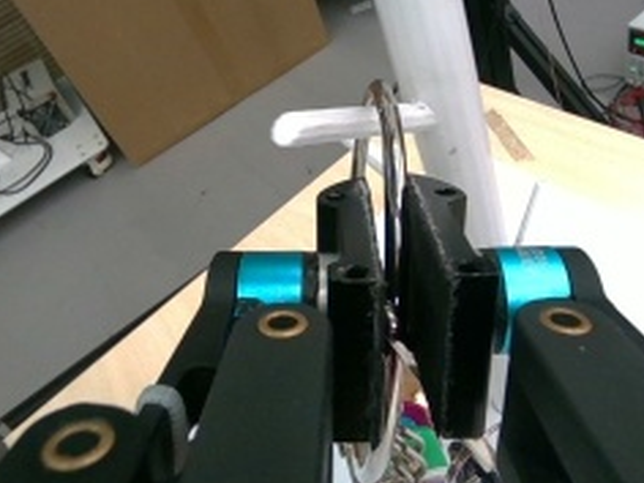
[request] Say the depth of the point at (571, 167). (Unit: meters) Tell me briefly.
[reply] The point at (571, 167) sits 0.39 meters from the camera.
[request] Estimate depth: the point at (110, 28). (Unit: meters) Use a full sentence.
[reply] Looking through the camera, the point at (110, 28) is about 1.49 meters away.
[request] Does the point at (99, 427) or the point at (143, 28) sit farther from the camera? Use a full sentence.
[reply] Of the point at (99, 427) and the point at (143, 28), the one farther from the camera is the point at (143, 28).
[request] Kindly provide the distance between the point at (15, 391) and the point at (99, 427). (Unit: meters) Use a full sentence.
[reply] A string stretched from the point at (15, 391) to the point at (99, 427) would measure 1.47 meters.
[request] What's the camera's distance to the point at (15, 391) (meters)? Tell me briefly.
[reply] The depth of the point at (15, 391) is 1.34 meters.
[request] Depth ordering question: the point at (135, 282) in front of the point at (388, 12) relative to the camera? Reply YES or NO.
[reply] NO
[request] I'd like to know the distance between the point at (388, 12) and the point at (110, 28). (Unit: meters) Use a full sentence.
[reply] As the crow flies, the point at (388, 12) to the point at (110, 28) is 1.55 meters.
